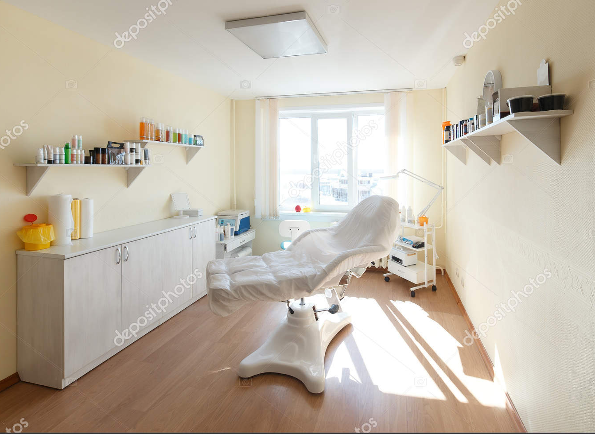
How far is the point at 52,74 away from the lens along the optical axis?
100 inches

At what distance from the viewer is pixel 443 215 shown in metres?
4.68

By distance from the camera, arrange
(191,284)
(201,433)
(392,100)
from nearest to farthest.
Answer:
(201,433) < (191,284) < (392,100)

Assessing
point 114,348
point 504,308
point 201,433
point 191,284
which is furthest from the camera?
point 191,284

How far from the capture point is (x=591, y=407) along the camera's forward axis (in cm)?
122

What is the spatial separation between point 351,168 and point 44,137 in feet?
12.3

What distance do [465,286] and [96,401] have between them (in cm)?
322

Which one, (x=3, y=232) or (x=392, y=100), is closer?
(x=3, y=232)

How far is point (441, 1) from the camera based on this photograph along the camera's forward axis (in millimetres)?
2357

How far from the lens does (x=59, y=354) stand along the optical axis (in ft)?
7.32

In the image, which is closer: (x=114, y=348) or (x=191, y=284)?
(x=114, y=348)

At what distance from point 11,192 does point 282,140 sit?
3.66 meters

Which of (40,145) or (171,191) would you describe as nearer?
(40,145)

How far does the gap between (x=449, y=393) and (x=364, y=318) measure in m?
1.23

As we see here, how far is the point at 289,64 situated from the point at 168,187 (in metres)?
1.90

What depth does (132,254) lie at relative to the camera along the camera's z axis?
9.22ft

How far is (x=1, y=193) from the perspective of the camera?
2229mm

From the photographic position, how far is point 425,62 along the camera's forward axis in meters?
3.62

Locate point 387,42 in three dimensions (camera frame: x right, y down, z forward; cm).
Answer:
(80, -154, 308)

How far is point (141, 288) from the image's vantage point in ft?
9.59

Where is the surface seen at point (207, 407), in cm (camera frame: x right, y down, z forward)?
(-54, 114, 207)

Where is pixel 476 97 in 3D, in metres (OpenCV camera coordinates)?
(1.52, -1.01, 2.95)

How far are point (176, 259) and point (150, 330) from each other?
2.24ft
